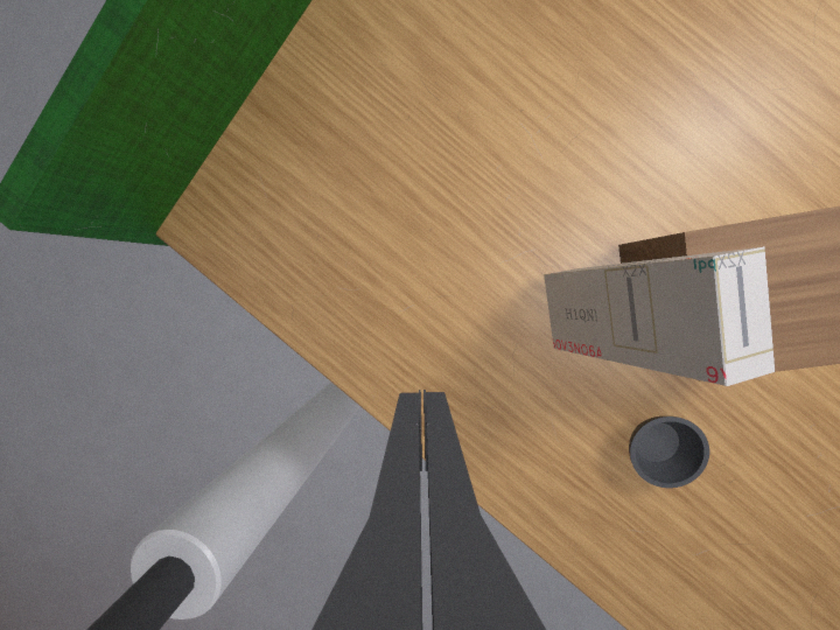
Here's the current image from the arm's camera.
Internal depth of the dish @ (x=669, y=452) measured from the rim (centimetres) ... 1.8 cm
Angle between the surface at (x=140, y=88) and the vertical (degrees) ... 0 deg
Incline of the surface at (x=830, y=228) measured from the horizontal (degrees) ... 0 deg
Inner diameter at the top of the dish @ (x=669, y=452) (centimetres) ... 4.9 cm
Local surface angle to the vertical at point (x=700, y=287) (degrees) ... 21 deg
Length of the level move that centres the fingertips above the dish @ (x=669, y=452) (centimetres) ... 19.6 cm
